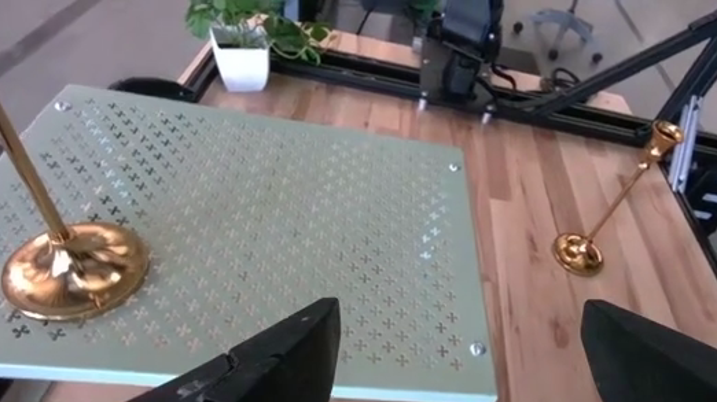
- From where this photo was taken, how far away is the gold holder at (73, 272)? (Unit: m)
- 0.230 m.
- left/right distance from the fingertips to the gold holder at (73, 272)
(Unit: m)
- Left: 0.193 m.
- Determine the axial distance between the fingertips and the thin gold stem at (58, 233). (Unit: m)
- 0.117 m.
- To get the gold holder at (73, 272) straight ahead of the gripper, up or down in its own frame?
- Down.
